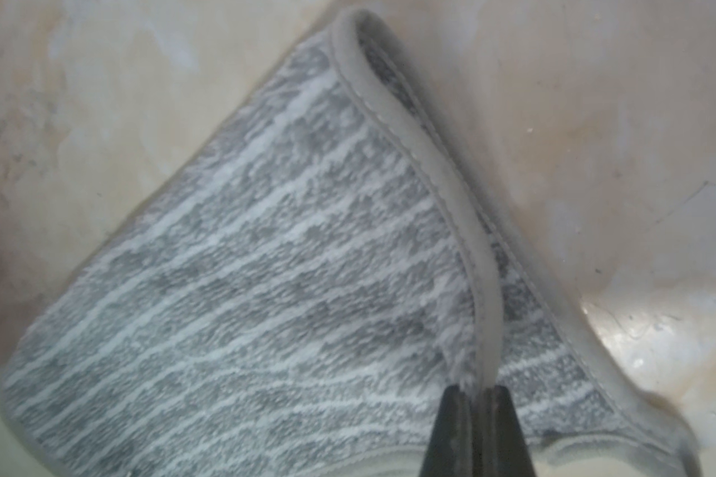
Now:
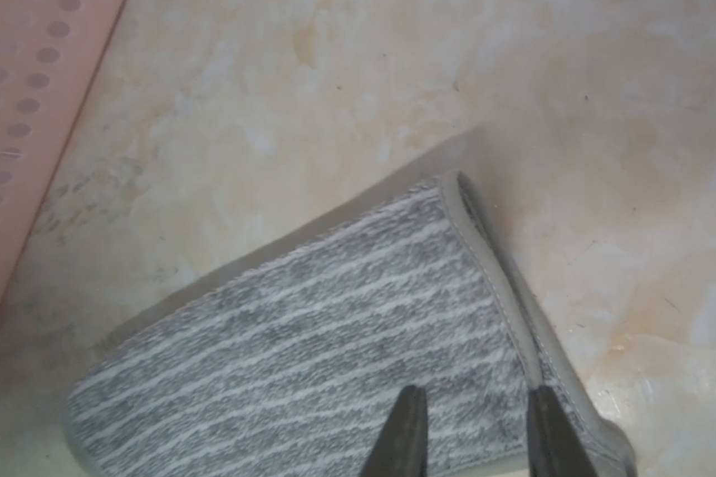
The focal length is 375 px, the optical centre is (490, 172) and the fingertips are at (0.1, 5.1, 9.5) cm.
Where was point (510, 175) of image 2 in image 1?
[553, 74]
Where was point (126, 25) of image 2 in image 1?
out of view
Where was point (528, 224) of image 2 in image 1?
[585, 157]
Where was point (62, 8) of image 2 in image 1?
out of view
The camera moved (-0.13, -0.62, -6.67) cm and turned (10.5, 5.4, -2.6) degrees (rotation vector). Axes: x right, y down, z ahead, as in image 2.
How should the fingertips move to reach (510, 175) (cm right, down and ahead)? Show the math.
Match in image 1: (553, 74)
Lens distortion: small, but non-square pixels can throw off triangulation
Estimated depth: about 16.6 cm
Right of the camera = (x - centre x) * depth / focal length = (510 - 490) * 16.6 / 375 = 0.9 cm
Down from the camera = (y - centre y) * depth / focal length = (175 - 172) * 16.6 / 375 = 0.1 cm
From the fingertips = (right, down, depth) - fingertips = (0.9, 0.1, 16.6) - (0.1, 5.1, 9.5) = (0.8, -5.0, 7.1) cm
Would closing now pinch that exact spot? no
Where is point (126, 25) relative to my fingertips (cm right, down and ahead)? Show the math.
Match in image 1: out of view, so can't triangulate
Estimated depth: about 20.6 cm
Right of the camera: about -20.0 cm
Down from the camera: about -7.5 cm
From the fingertips = (right, down, depth) - fingertips = (-20.0, -7.5, 20.6) - (0.1, 5.1, 9.5) = (-20.1, -12.6, 11.1) cm
Would closing now pinch that exact spot? no
